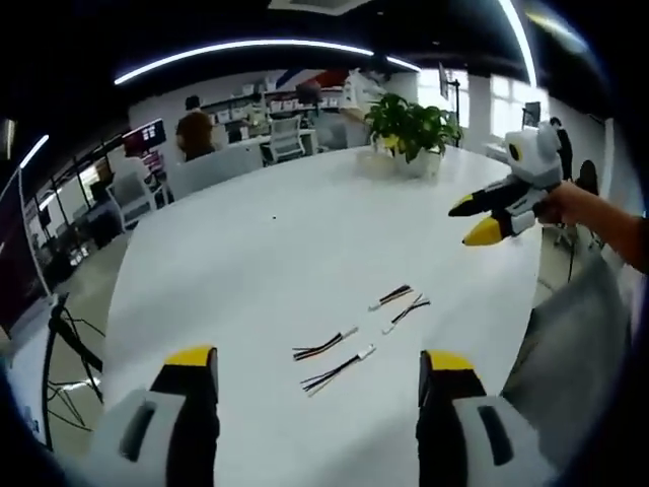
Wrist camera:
Give a pixel on a white table, and its distance along the optical axis in metres. column 255, row 265, 0.400 m
